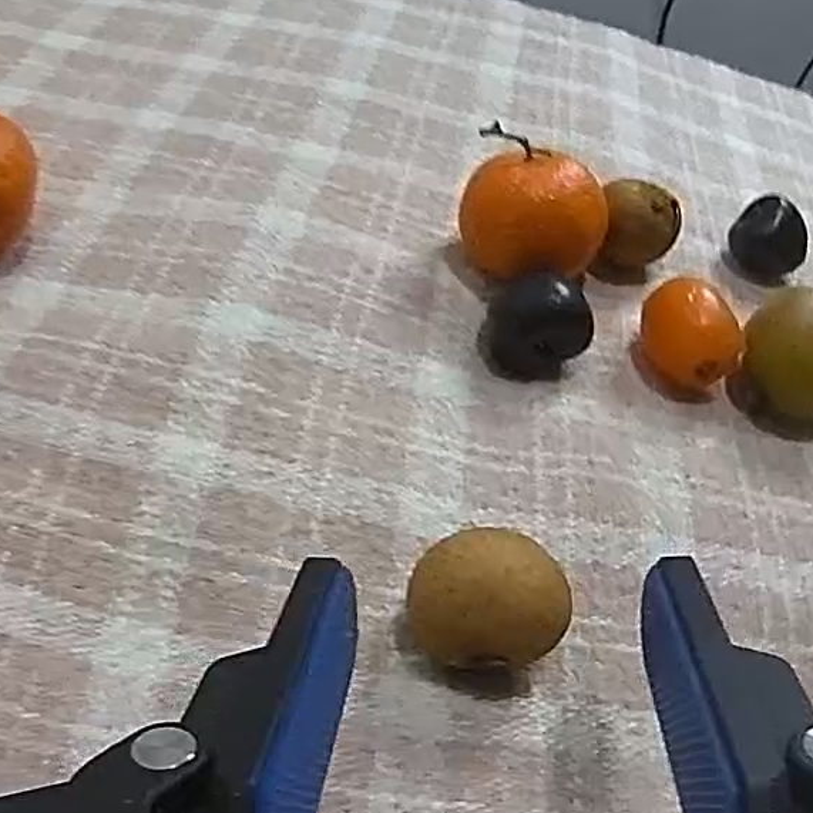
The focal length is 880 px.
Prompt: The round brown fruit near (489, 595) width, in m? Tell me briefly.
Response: About 0.027 m, judging by the image.

